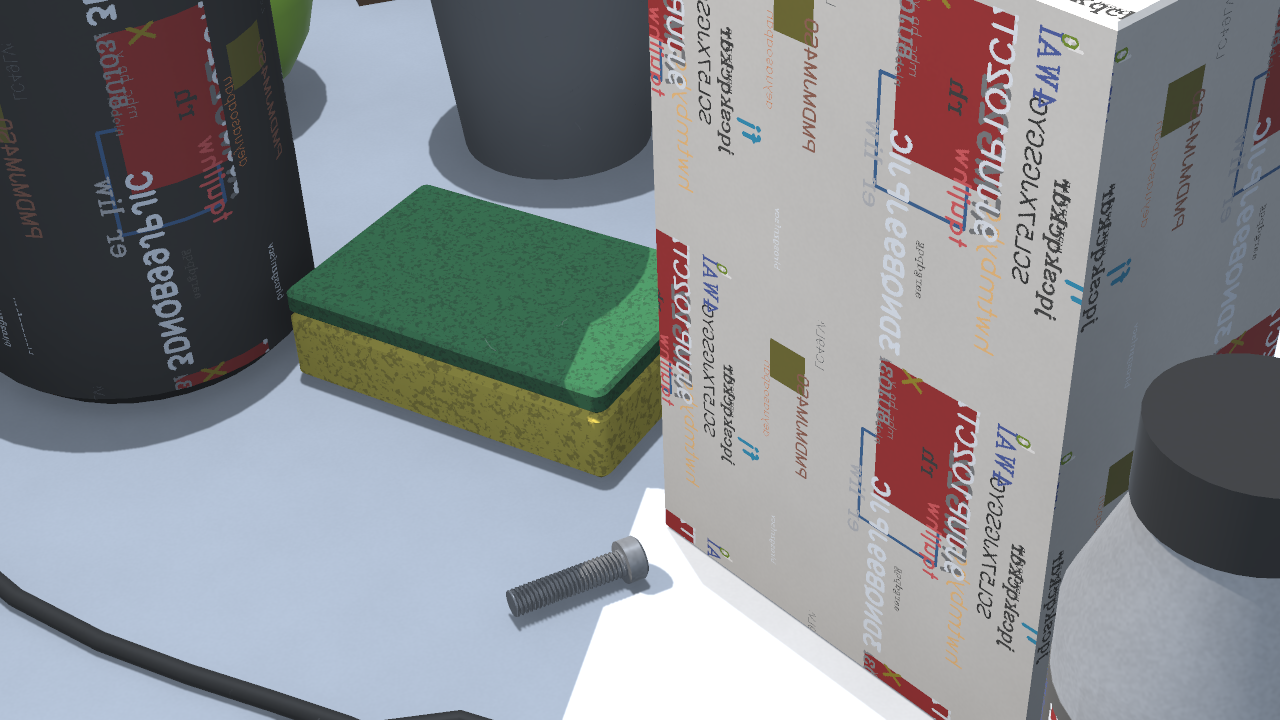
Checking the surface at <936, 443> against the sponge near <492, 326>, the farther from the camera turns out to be the sponge near <492, 326>.
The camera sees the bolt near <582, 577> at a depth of 37 cm.
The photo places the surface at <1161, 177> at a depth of 27 cm.
